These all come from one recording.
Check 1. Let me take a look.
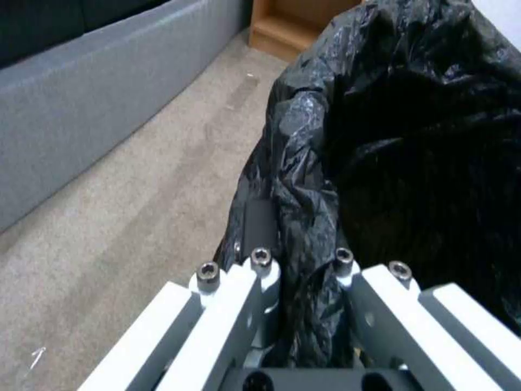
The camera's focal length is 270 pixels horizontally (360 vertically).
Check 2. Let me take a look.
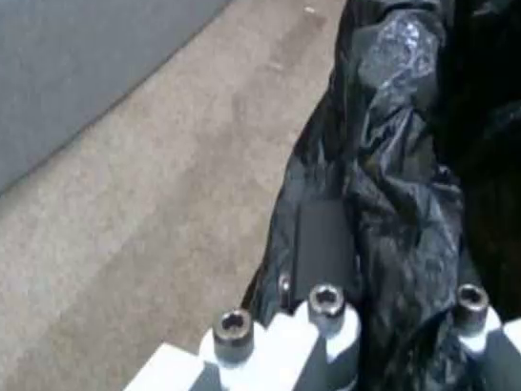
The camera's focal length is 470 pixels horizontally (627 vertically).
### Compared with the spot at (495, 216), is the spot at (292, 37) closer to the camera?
no

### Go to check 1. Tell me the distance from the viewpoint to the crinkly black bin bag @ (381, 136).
0.201 m

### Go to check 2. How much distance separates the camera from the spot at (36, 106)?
0.577 m

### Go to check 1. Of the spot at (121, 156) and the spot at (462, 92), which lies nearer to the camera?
the spot at (462, 92)

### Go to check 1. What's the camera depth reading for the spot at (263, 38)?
1.069 m

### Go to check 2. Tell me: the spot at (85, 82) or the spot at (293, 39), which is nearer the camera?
the spot at (85, 82)

